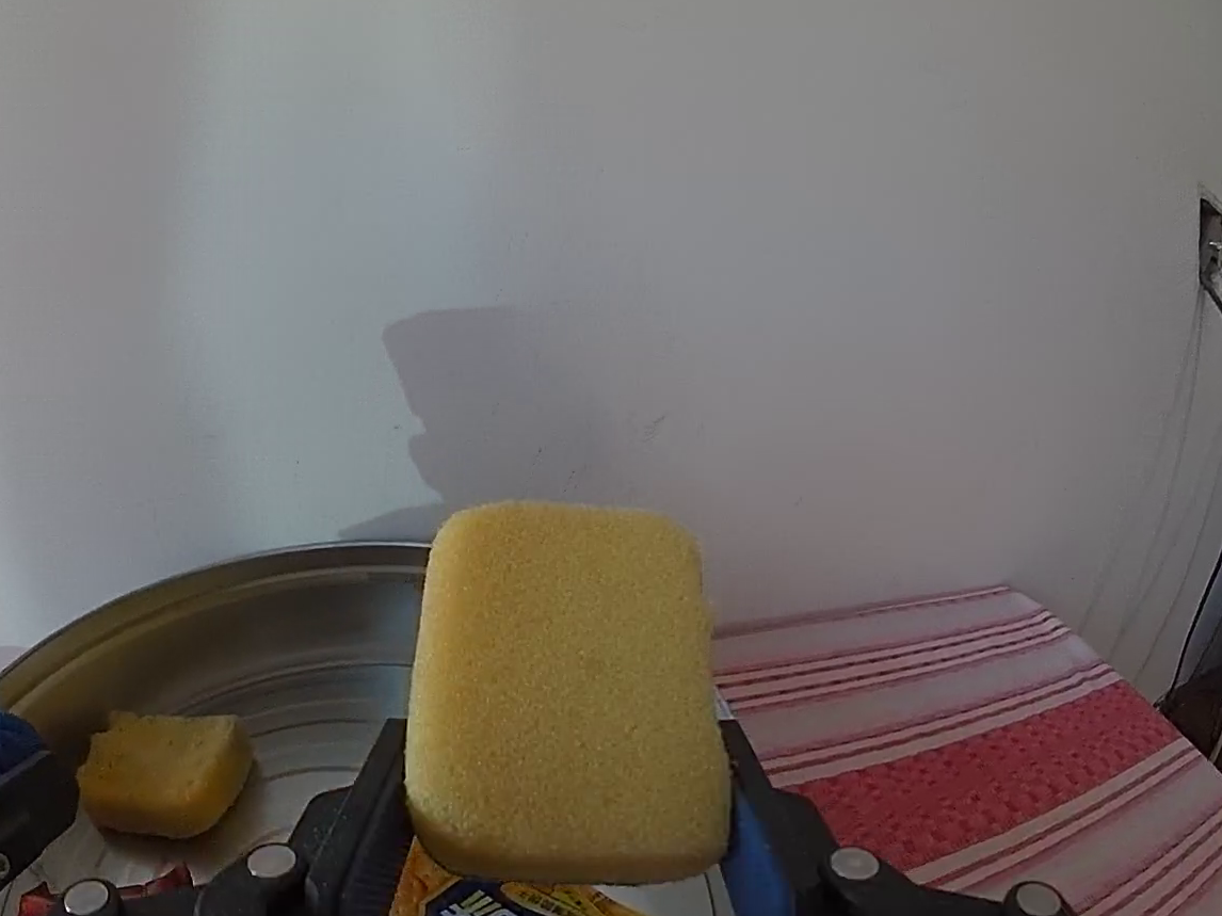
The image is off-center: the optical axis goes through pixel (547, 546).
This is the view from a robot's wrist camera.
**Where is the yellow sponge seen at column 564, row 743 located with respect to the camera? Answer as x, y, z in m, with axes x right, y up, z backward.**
0.002, -0.030, -0.101

